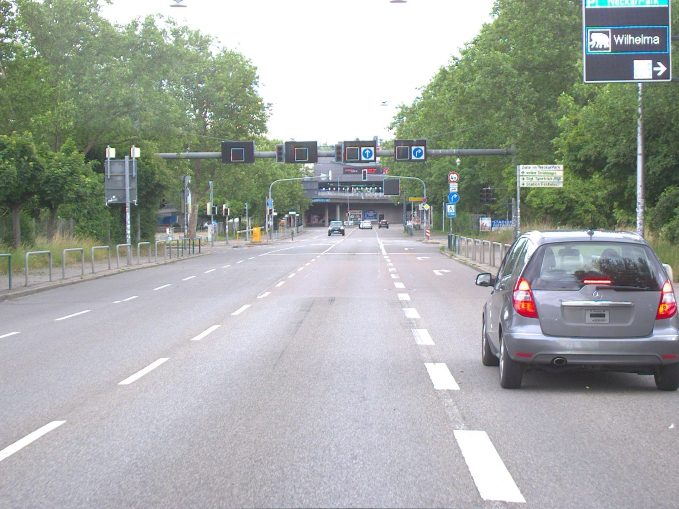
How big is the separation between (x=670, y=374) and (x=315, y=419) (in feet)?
11.5

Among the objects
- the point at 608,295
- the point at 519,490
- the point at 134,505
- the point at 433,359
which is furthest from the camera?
the point at 433,359

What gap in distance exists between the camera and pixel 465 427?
37.6ft

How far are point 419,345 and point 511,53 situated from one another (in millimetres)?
53394

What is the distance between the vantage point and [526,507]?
824 centimetres

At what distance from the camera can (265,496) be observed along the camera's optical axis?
8417 millimetres

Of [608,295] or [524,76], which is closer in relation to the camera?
[608,295]

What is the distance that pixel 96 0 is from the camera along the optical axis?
65565 mm

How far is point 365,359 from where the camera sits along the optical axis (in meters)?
17.7

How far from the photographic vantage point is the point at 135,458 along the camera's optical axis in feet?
32.5

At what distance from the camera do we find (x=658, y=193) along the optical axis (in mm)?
45410

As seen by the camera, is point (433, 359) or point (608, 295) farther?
point (433, 359)

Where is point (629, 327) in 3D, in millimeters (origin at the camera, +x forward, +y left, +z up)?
(13228, -2641, -661)

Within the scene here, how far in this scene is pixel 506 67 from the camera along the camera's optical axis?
71.8 meters

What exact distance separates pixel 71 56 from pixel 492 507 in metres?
60.2

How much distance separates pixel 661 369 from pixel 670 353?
0.57 feet

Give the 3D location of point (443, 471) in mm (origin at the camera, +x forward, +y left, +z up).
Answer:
(9383, -672, -1392)

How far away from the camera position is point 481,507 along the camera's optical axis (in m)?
8.16

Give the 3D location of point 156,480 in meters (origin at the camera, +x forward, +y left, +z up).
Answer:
(9.00, 1.13, -1.39)

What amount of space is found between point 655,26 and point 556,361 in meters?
28.3

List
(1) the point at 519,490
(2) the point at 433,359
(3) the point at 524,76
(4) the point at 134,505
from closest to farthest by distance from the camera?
(4) the point at 134,505 < (1) the point at 519,490 < (2) the point at 433,359 < (3) the point at 524,76

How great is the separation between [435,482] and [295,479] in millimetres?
880

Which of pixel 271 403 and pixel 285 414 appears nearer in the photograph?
pixel 285 414
